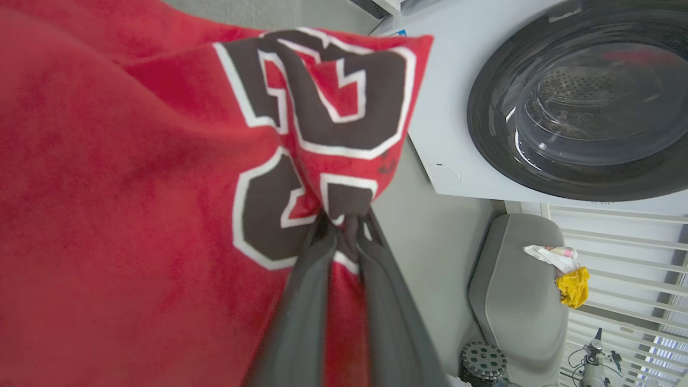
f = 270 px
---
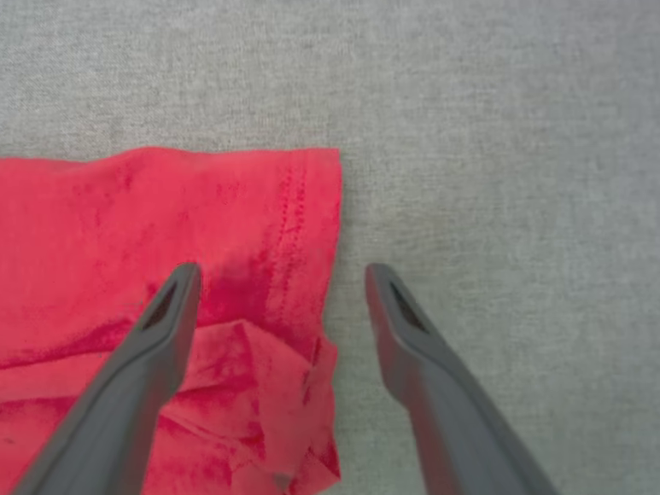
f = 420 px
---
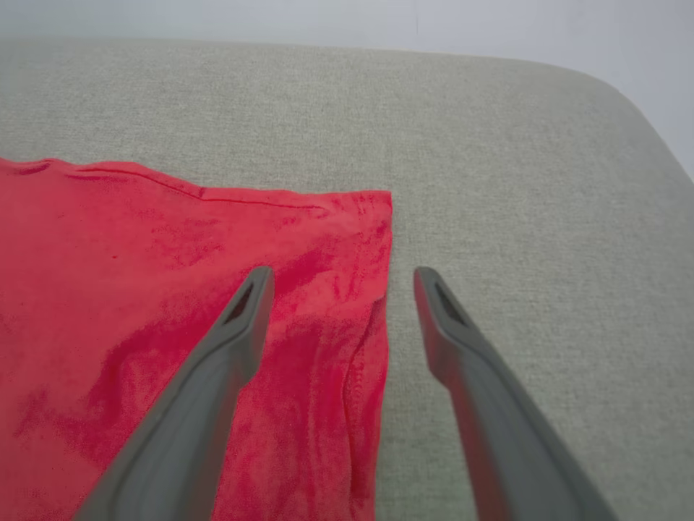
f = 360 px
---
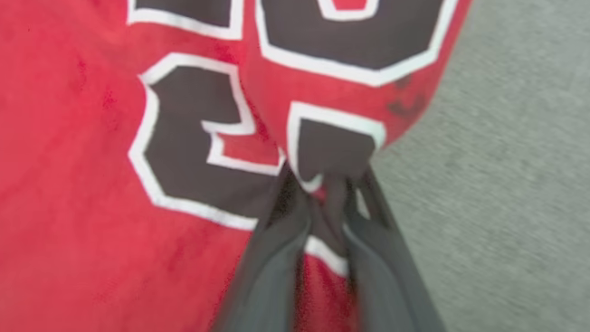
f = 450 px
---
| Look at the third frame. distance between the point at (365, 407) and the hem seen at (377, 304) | 4.7 cm. |
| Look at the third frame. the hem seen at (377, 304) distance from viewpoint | 17.3 cm. |
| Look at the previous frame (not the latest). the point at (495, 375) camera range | 7.4 cm. |
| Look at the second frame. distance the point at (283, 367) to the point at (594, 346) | 10.7 cm. |
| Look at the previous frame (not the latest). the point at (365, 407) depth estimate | 14.9 cm. |
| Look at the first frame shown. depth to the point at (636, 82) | 41.1 cm. |
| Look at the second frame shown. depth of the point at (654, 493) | 15.0 cm. |
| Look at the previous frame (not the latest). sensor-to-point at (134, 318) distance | 15.3 cm. |
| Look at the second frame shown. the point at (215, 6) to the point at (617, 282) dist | 18.2 cm. |
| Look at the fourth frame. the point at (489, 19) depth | 17.5 cm. |
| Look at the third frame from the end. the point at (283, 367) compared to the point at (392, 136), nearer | The point at (283, 367). |
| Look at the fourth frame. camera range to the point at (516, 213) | 16.8 cm. |
